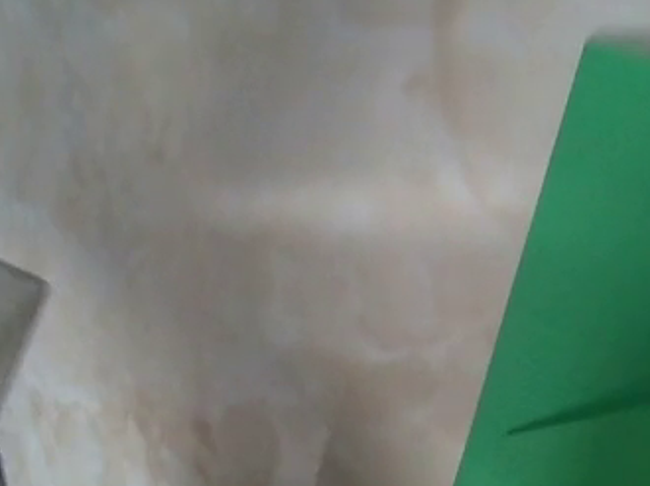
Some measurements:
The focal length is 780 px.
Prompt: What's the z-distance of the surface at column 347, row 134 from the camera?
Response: about 141 mm

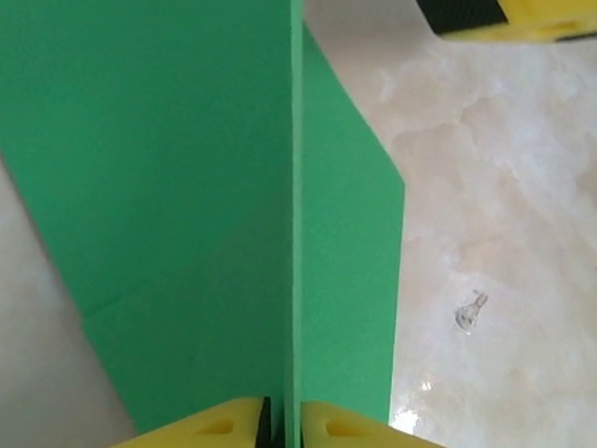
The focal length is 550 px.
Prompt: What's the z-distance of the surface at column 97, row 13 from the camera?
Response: about 138 mm

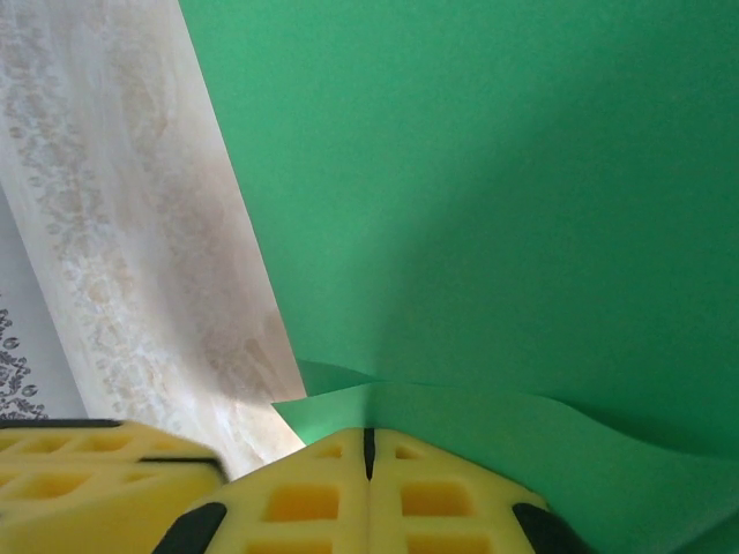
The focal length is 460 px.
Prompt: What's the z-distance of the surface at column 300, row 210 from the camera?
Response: about 91 mm

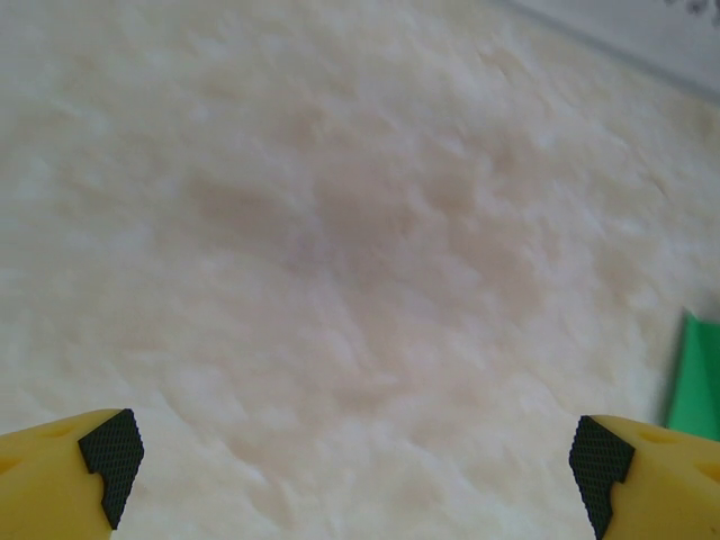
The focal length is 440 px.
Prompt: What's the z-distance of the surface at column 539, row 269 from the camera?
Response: about 300 mm

